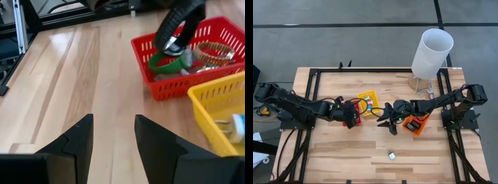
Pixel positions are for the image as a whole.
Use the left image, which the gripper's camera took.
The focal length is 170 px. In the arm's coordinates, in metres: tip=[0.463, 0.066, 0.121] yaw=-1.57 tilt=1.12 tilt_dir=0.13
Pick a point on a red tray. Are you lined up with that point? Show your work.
Red tray: pixel (175, 87)
Going straight down, the gripper lands at: (134, 177)
Offset right in the image ≈ 0.075 m
Offset up in the image ≈ 0.103 m
Image right, in the arm's axes = (cos(yaw), sin(yaw)) = (cos(-1.57), sin(-1.57)) = (0.001, -1.000)
Image up, in the arm's axes = (-sin(yaw), cos(yaw)) = (1.000, 0.001)
Move = offset right × image right + offset up × image up = 0.075 × (0.001, -1.000) + 0.103 × (1.000, 0.001) = (0.103, -0.075) m
Goal = tip + move = (0.463, 0.066) + (0.103, -0.075) = (0.566, -0.009) m
Distance to move = √(0.103² + (-0.075)²) = 0.127 m
Lined up (within 0.02 m)? 0.127 ≥ 0.02, so no
